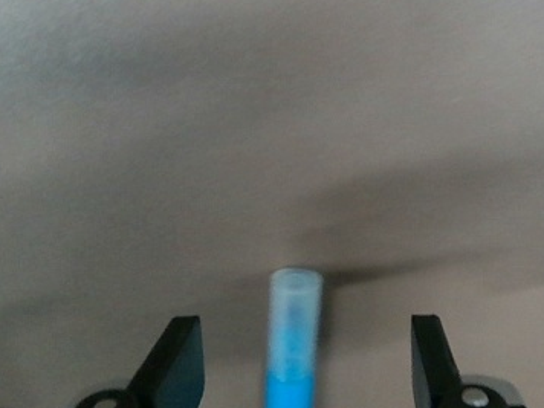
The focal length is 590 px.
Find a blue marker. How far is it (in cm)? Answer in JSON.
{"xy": [295, 289], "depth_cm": 18.8}
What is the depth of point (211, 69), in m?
0.17
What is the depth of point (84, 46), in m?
0.17
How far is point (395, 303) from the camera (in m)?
0.20
